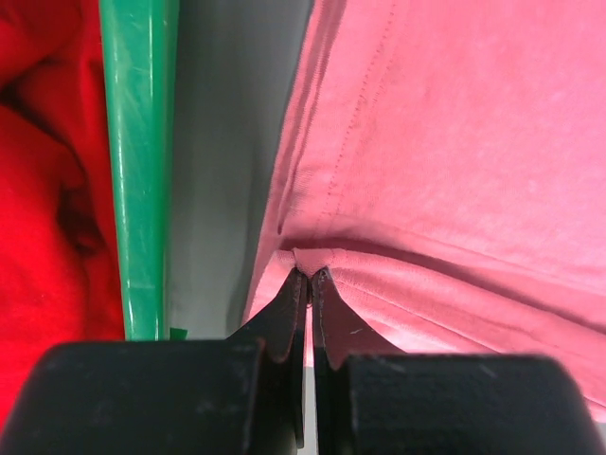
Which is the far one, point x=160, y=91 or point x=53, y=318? point x=53, y=318
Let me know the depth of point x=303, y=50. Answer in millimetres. 124 mm
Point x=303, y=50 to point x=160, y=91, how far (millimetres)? 65 mm
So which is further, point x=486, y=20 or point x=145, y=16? point x=486, y=20
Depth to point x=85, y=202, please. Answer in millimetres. 107 mm
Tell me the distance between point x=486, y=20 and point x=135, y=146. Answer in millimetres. 114 mm
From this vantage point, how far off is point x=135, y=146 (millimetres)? 80 mm
